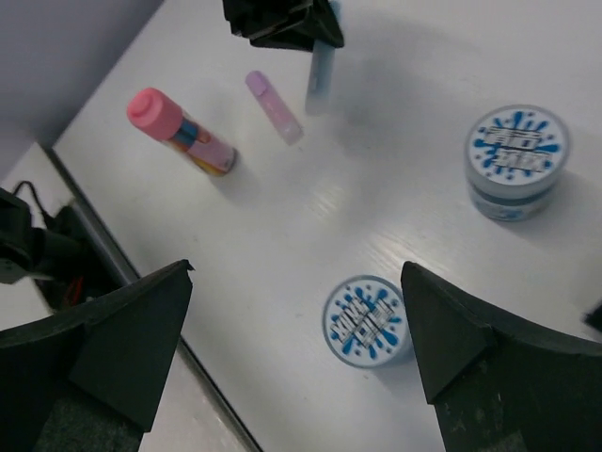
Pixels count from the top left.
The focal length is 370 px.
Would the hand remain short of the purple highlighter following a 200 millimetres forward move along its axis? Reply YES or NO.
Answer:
YES
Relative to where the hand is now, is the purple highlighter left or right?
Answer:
left
